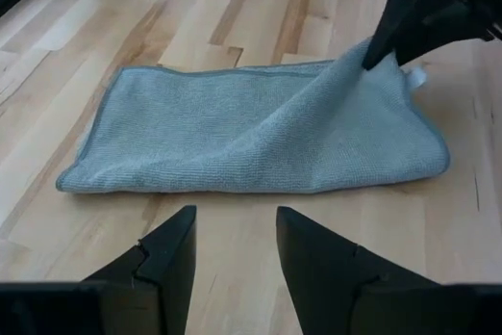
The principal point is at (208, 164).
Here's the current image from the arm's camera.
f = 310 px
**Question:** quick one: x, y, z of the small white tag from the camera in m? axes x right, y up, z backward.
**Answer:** (0.192, 0.082, -0.286)

